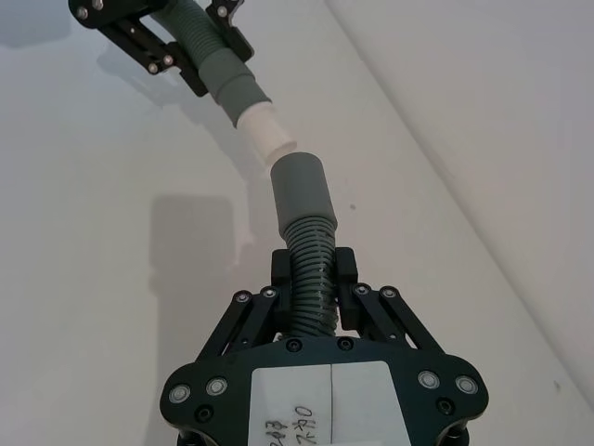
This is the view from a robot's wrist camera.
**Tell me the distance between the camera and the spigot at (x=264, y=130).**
Approx. 18.4 cm

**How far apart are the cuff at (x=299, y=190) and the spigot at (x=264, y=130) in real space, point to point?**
Approx. 3.6 cm

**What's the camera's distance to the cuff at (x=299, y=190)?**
Approx. 17.7 cm

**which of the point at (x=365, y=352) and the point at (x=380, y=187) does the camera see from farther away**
The point at (x=380, y=187)

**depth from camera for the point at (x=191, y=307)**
Approx. 25.0 cm

